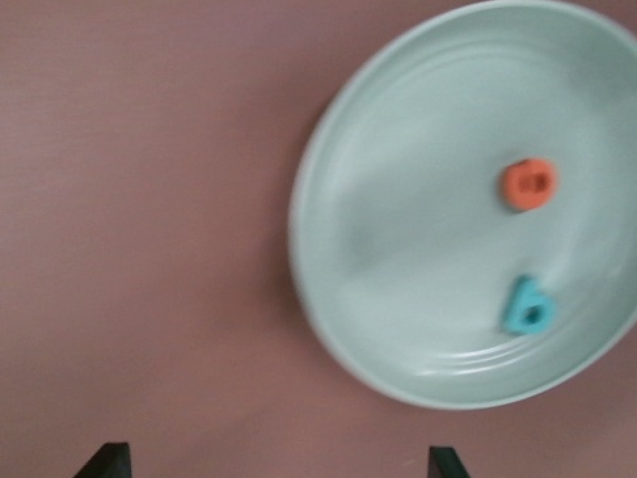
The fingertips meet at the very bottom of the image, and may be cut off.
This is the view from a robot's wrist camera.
Please report the left/right offset of the green plate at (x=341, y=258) from the gripper. (in m)
right: 0.023 metres
Which way, up or down in the wrist camera picture, should the jaws move so they point straight at the green plate?
up
From the camera, how far is the green plate (m)?
~0.252 metres
